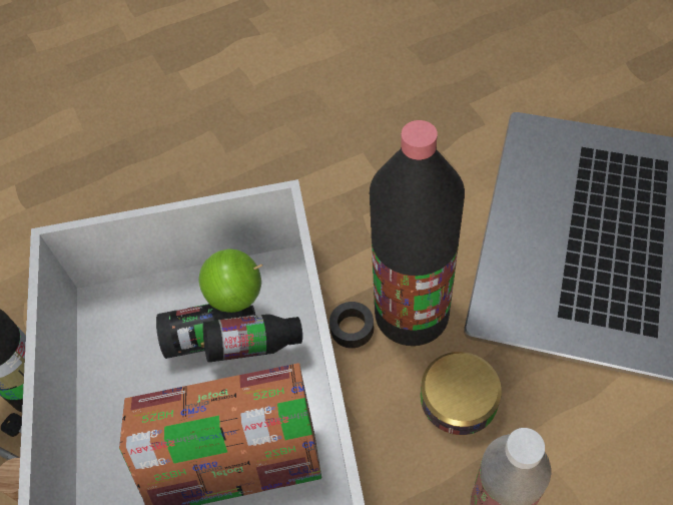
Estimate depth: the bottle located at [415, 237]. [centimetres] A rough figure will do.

68

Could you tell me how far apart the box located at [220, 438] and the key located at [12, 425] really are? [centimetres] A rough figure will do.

28

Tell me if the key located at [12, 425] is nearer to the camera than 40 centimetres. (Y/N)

N.

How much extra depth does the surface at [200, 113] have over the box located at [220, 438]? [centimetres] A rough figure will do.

38

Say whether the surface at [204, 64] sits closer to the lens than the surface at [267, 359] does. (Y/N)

N.

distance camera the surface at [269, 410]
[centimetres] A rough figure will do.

70

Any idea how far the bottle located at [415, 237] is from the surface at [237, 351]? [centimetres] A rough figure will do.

24

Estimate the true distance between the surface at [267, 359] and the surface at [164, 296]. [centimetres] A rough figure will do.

16

